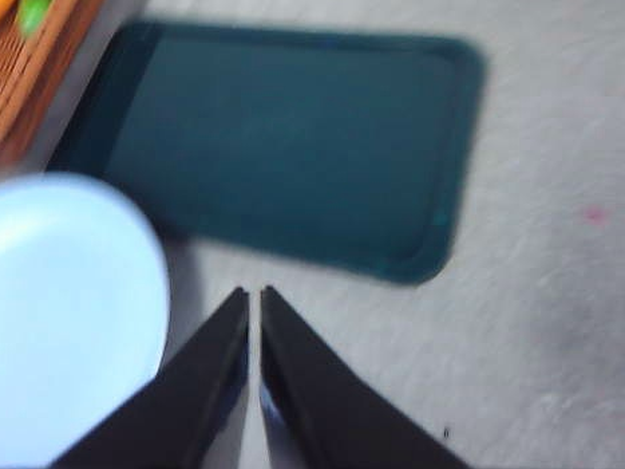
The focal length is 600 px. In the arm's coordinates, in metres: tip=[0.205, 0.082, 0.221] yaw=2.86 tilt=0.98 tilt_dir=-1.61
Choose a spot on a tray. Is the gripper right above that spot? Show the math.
Tray: pixel (316, 146)
Where the gripper would land: (389, 441)
Offset right in the picture: about -0.024 m
Offset up in the picture: about 0.163 m
Picture right, in the arm's axes = (cos(yaw), sin(yaw)) = (cos(2.86), sin(2.86)) = (-0.961, 0.278)
Picture up, in the arm's axes = (-sin(yaw), cos(yaw)) = (-0.278, -0.961)
Move = offset right * picture right + offset up * picture up = -0.024 * (-0.961, 0.278) + 0.163 * (-0.278, -0.961) = (-0.022, -0.163) m
Goal = tip + move = (0.205, 0.082) + (-0.022, -0.163) = (0.183, -0.081) m
Distance to move = sqrt((-0.022)^2 + (-0.163)^2) = 0.164 m
Lined up (within 0.02 m)? 0.164 >= 0.02, so no
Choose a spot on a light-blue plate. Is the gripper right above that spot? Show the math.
Light-blue plate: pixel (19, 322)
Where the gripper would land: (389, 441)
Offset right in the picture: about -0.216 m
Offset up in the picture: about 0.073 m
Picture right, in the arm's axes = (cos(yaw), sin(yaw)) = (cos(2.86), sin(2.86)) = (-0.961, 0.278)
Picture up, in the arm's axes = (-sin(yaw), cos(yaw)) = (-0.278, -0.961)
Move = offset right * picture right + offset up * picture up = -0.216 * (-0.961, 0.278) + 0.073 * (-0.278, -0.961) = (0.187, -0.130) m
Goal = tip + move = (0.205, 0.082) + (0.187, -0.130) = (0.392, -0.048) m
Distance to move = sqrt(0.187^2 + (-0.130)^2) = 0.228 m
Lined up (within 0.02 m)? 0.228 >= 0.02, so no
